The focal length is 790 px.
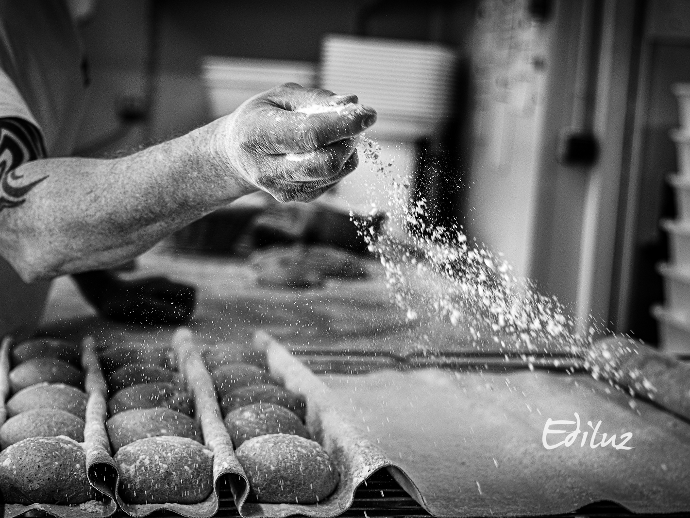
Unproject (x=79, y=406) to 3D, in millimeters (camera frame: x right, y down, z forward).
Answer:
(-428, 237, 1271)

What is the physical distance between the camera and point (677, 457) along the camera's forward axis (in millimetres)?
1304

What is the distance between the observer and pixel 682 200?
2.85 meters

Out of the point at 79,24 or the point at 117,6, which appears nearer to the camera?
the point at 79,24

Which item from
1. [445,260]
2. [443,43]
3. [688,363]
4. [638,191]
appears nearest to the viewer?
[445,260]

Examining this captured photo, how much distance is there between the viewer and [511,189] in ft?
11.9

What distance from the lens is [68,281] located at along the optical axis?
2506mm

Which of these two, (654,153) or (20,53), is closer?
(20,53)

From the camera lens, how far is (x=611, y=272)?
3.31 m

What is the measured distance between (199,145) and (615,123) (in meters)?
2.54

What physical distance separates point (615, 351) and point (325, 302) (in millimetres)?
919

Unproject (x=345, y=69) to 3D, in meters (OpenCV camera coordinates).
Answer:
(0.00, -0.91, 3.83)

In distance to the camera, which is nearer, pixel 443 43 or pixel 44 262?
pixel 44 262

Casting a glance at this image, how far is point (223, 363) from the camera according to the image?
5.10 ft

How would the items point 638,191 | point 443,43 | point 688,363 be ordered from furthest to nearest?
point 443,43
point 638,191
point 688,363

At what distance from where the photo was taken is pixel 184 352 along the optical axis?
1544 mm

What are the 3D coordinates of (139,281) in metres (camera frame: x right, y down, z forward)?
(-0.50, 0.06, 1.93)

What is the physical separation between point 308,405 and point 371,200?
0.38 metres

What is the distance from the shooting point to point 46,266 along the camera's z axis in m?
1.20

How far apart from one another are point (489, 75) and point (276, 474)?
324 cm

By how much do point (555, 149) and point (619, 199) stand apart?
332 millimetres

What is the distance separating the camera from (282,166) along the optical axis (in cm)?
96

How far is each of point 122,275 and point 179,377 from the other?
1.04 metres
